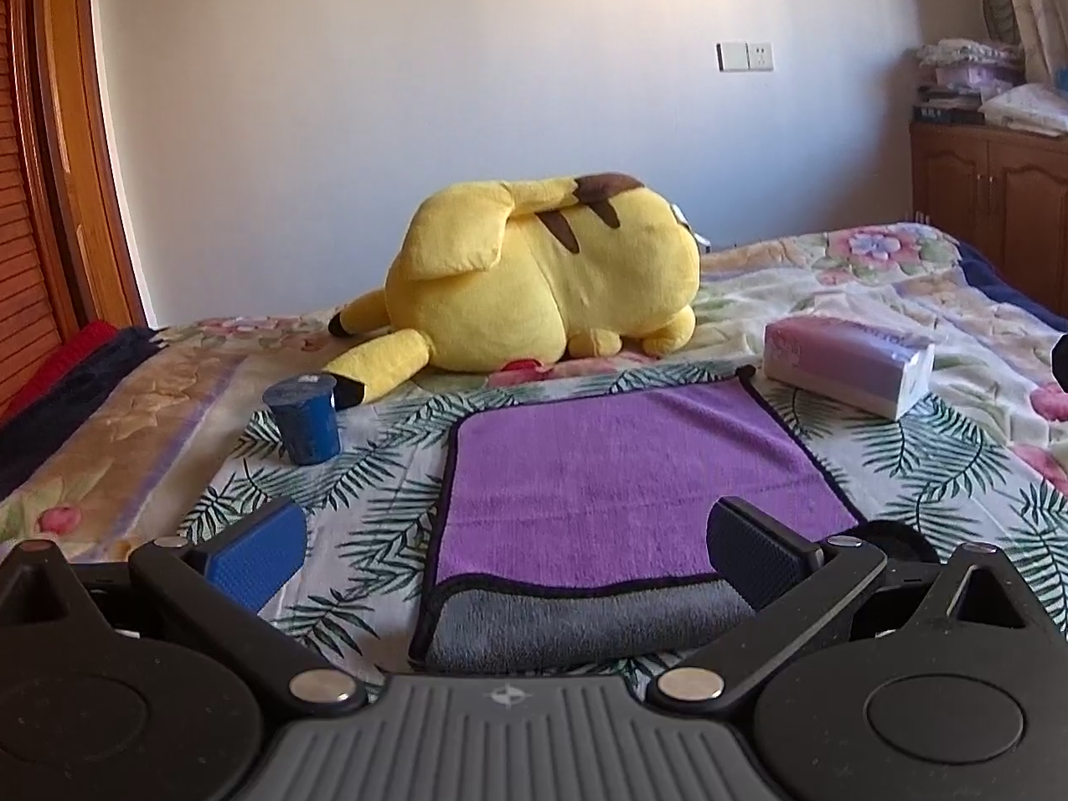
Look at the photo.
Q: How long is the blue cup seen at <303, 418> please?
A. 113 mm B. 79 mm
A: B. 79 mm
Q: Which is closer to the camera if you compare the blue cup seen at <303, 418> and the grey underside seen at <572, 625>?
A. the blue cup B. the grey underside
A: B. the grey underside
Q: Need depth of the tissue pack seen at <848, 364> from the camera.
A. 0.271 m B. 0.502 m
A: B. 0.502 m
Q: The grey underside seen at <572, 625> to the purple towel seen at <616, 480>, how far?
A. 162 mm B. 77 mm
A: A. 162 mm
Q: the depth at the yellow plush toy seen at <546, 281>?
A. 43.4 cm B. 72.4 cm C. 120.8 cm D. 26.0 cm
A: B. 72.4 cm
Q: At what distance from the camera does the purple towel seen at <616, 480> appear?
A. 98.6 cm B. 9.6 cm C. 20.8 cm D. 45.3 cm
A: D. 45.3 cm
